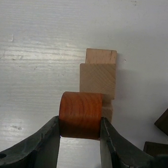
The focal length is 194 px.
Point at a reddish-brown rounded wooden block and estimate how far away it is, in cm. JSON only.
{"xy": [81, 111], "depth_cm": 14.1}
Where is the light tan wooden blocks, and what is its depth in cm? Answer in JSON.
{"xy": [97, 77], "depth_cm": 16.1}
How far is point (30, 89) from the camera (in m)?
0.214
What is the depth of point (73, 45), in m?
0.204
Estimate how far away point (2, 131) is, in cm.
22.2
